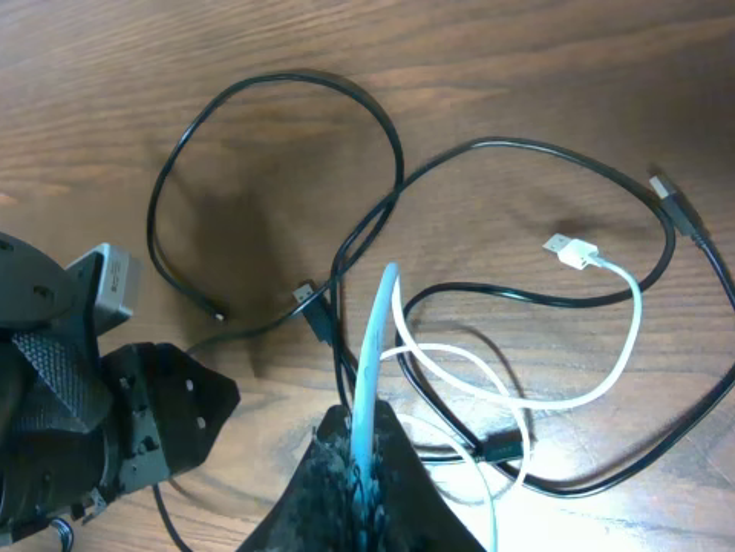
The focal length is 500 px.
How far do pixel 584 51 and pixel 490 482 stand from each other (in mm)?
252

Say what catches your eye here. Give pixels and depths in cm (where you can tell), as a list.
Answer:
- small white plug (570,247): 28.0 cm
- white cable (636,324)

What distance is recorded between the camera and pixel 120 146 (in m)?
0.412

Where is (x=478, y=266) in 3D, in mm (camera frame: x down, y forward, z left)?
(-6, 299, -66)

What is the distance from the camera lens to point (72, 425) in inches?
7.30

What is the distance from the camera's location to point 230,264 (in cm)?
36.3

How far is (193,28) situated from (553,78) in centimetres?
28.1

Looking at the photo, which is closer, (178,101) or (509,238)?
(509,238)

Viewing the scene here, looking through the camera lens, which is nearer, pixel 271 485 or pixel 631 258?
pixel 631 258

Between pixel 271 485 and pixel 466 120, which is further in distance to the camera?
pixel 271 485

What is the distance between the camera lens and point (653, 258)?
26.6 centimetres

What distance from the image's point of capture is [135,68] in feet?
1.352

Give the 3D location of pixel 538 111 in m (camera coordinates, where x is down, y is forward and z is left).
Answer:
(-0.096, 0.292, -0.099)

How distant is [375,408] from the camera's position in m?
0.092

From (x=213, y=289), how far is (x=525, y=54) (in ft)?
0.860

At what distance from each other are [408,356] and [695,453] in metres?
0.156

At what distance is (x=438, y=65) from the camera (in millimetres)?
315

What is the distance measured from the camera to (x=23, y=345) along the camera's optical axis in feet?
0.473
